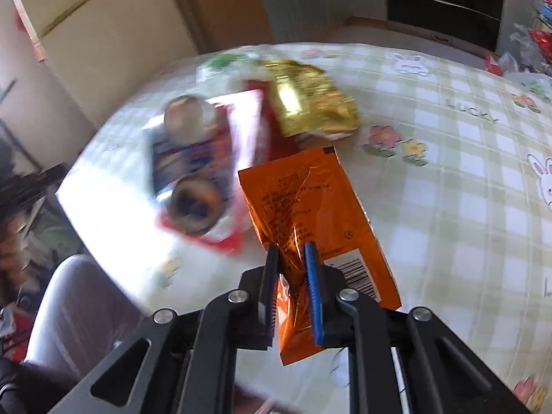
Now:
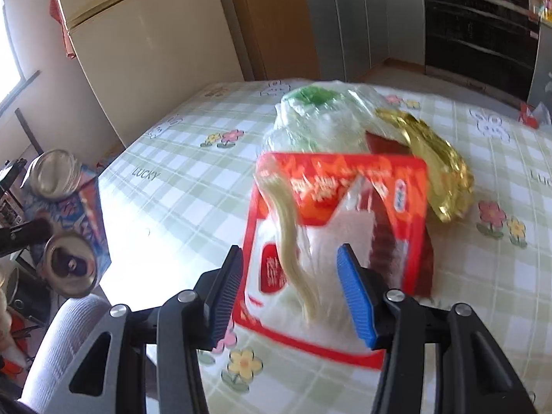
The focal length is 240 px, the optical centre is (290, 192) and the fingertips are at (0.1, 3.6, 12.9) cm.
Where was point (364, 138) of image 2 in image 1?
[243, 85]
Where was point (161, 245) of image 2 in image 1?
[122, 194]
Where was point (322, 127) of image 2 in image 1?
[218, 84]
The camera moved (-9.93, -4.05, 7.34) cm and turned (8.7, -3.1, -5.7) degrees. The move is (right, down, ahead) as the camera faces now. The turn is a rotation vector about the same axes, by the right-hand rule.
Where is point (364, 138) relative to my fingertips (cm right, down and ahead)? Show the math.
Match in image 1: (243, 85)
Lens distortion: too large to triangulate
Depth ≈ 22.7 cm
Right of the camera ≈ 7.4 cm
Down from the camera ≈ -5.3 cm
Offset = (right, down, depth) − fingertips = (7.4, -5.3, 22.7) − (0.1, 3.6, 12.9) = (7.3, -8.9, 9.8) cm
Is that point where the fingertips would close? no
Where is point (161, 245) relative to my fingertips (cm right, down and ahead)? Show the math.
Match in image 1: (122, 194)
Lens distortion: too large to triangulate
Depth ≈ 27.0 cm
Right of the camera ≈ -16.6 cm
Down from the camera ≈ 6.9 cm
Offset = (right, down, depth) − fingertips = (-16.6, 6.9, 27.0) − (0.1, 3.6, 12.9) = (-16.7, 3.3, 14.1) cm
Is that point where the fingertips would close? no
